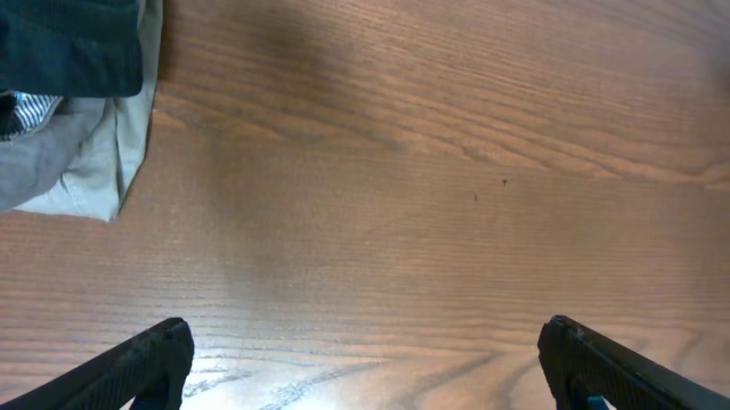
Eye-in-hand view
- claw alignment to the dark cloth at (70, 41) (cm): 15.0 to the left, then 6.5 up
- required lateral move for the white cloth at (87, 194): left
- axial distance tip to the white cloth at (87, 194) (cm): 14.0
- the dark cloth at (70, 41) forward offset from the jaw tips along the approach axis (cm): 13.2
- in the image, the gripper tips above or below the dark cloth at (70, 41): below
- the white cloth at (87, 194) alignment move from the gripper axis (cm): 17.6 to the left, then 2.3 down
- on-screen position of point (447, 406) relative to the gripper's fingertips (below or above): below
